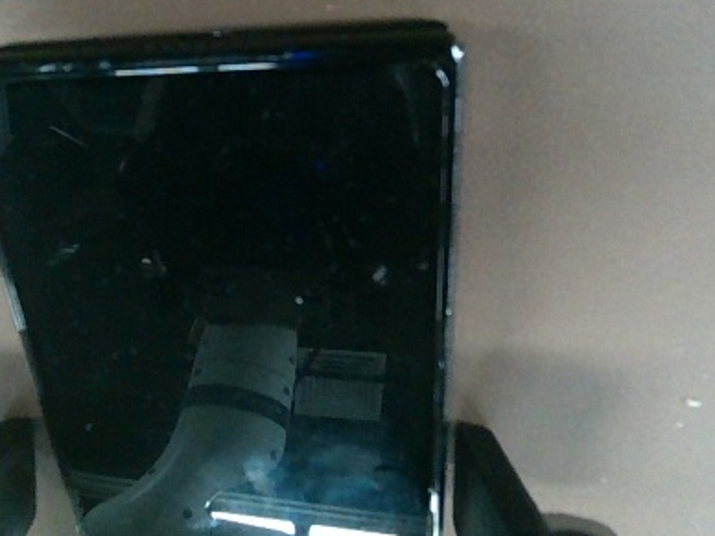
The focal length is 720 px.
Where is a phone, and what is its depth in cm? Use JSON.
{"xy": [216, 207], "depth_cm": 10.6}
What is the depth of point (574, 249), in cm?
11.9
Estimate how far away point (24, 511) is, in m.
0.145
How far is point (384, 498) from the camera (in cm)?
13.0
